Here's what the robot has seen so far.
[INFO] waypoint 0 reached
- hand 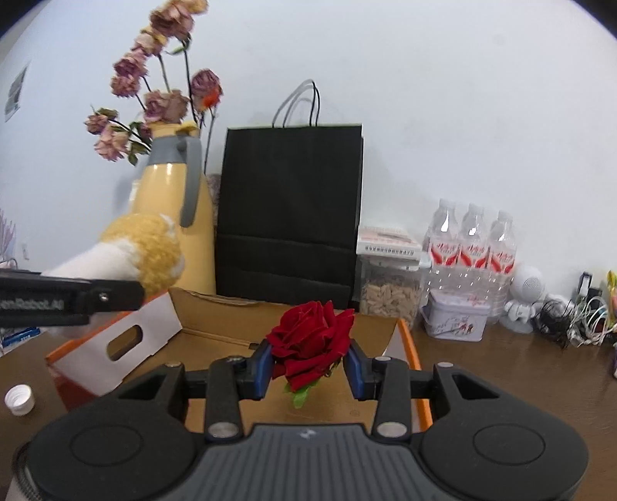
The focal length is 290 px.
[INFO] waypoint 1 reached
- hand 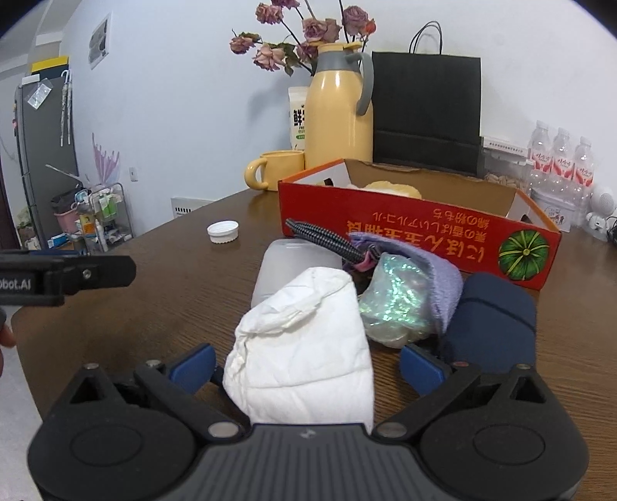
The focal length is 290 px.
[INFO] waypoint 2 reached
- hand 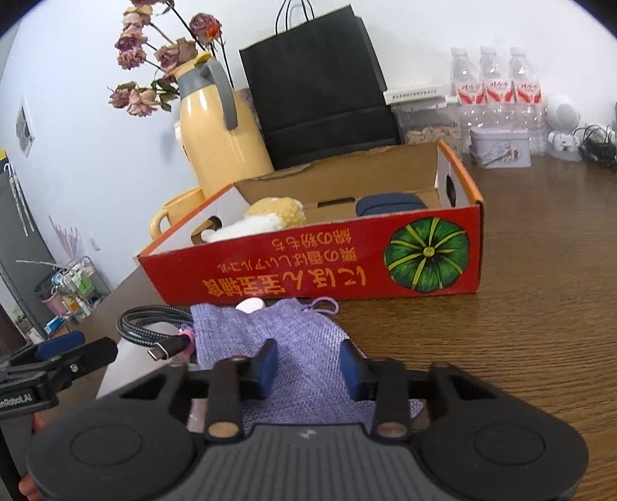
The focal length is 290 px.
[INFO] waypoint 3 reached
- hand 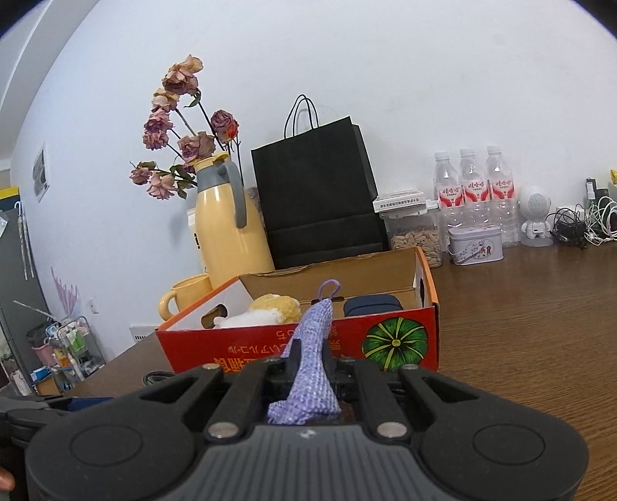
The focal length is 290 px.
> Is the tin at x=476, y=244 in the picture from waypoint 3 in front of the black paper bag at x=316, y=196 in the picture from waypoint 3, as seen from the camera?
Yes
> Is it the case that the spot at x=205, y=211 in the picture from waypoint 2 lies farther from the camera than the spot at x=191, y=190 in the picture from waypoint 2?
No
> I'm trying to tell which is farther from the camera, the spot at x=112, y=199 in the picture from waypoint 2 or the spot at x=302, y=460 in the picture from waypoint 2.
spot at x=112, y=199 in the picture from waypoint 2
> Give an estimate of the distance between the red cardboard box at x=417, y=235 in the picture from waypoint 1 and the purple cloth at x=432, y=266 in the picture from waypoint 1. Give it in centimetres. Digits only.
14.0
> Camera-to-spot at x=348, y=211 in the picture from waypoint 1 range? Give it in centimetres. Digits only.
30.3
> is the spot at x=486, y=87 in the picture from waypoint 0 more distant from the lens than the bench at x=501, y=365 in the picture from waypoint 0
Yes
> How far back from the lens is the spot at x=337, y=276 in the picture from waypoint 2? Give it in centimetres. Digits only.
21.1
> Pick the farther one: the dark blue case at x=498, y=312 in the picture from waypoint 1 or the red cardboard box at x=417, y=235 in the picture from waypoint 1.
red cardboard box
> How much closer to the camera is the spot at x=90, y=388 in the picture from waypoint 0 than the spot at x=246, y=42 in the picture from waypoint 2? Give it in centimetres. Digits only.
27.5
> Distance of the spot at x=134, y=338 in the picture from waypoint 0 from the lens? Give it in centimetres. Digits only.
30.1
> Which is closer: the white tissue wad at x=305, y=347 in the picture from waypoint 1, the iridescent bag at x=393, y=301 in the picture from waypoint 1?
white tissue wad
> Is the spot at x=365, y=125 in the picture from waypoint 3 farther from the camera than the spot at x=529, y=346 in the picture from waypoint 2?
Yes
